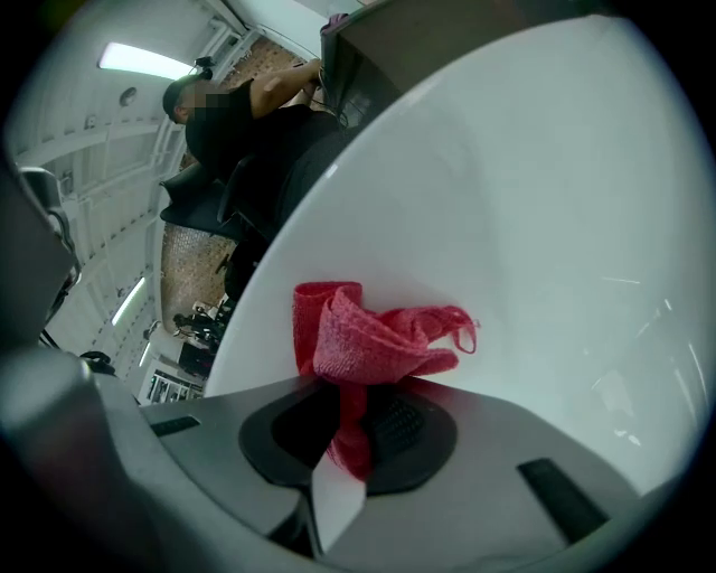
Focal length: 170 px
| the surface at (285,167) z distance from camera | 0.378 metres. |
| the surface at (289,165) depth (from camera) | 0.377 metres. |
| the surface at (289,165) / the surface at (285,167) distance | 0.011 metres. |
